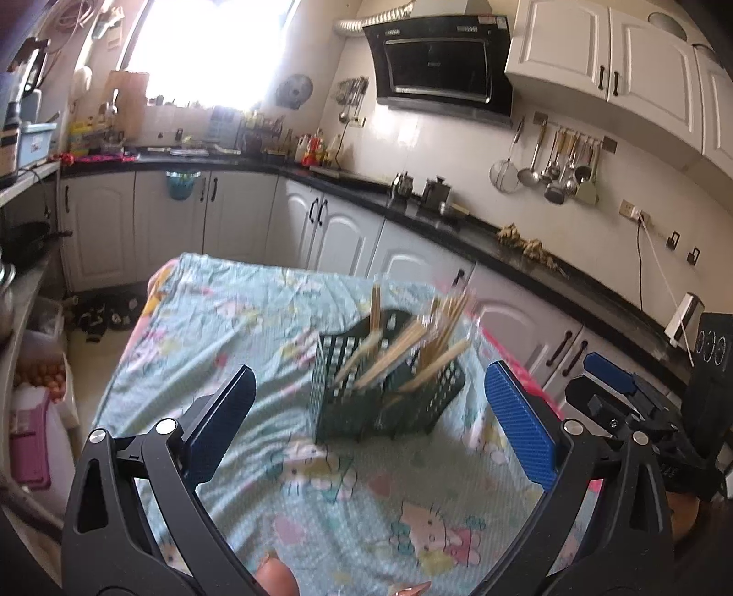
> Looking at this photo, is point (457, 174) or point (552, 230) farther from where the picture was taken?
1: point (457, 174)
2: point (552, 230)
1
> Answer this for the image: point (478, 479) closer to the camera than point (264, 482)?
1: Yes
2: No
2
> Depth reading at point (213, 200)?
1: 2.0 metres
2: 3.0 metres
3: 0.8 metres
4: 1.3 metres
4
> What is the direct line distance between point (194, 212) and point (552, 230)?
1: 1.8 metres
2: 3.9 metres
1
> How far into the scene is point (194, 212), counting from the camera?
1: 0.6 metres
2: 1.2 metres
2
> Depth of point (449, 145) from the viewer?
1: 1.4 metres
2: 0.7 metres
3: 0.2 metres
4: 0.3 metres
1
